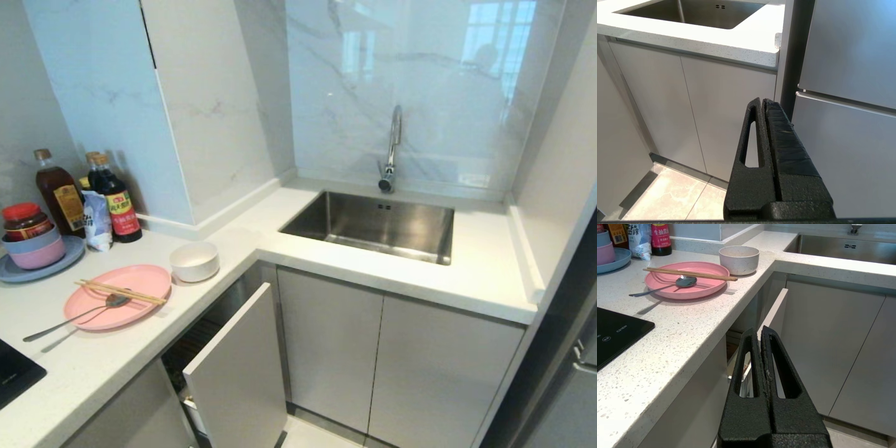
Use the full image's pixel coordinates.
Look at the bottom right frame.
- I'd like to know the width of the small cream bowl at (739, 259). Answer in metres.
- Maybe 0.106 m.
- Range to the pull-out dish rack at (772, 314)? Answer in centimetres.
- Somewhere near 58.3 cm.
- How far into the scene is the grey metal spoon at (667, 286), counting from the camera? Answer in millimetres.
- 492 mm from the camera.
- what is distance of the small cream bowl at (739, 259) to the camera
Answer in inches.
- Roughly 21.7 in.
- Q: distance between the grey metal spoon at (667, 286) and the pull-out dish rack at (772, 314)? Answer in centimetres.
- That's roughly 28.3 cm.
